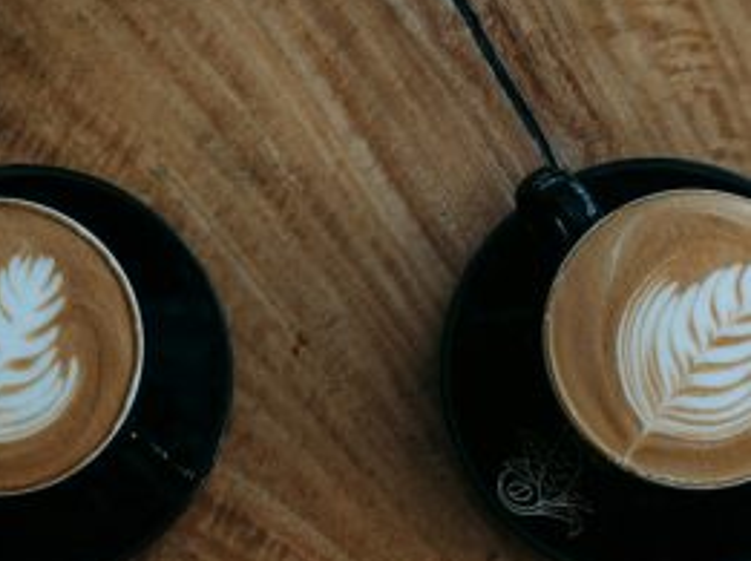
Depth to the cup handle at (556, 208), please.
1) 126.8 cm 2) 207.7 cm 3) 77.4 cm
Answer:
3
